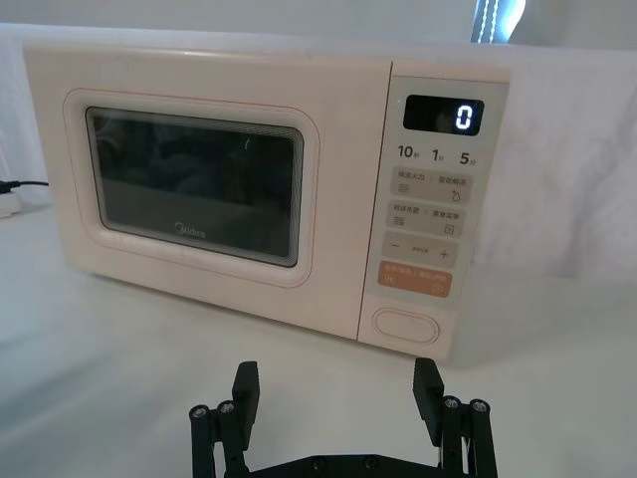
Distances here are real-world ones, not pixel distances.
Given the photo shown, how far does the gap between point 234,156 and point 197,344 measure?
174 mm

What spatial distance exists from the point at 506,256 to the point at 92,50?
2.014 feet

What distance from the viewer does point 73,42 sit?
343mm

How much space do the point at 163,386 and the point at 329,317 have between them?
0.497 feet

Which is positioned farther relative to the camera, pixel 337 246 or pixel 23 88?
pixel 23 88

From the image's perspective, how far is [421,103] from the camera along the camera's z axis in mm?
276

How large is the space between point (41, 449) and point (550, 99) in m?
0.676

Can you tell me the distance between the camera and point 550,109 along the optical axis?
1.800 ft

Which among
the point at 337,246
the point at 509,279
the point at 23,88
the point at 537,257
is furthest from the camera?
the point at 23,88

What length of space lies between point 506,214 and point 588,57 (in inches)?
9.23

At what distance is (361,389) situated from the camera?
324 millimetres

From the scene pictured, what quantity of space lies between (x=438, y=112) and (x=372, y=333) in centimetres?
19.5

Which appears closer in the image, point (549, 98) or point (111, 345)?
point (111, 345)

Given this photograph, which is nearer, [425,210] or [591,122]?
[425,210]

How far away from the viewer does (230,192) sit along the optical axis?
0.356 meters

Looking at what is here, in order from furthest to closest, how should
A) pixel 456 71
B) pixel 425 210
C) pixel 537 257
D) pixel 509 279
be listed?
pixel 537 257 > pixel 509 279 > pixel 425 210 > pixel 456 71

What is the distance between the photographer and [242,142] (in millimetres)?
333

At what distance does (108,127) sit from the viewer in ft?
1.204

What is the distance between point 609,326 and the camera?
1.455 feet

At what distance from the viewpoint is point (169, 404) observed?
0.296m

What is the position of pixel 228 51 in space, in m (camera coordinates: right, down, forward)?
(-0.070, -0.149, 0.306)

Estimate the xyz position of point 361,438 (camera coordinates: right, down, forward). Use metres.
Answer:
(0.032, 0.142, 0.280)

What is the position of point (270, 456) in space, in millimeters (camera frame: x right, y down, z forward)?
(-32, 145, 262)
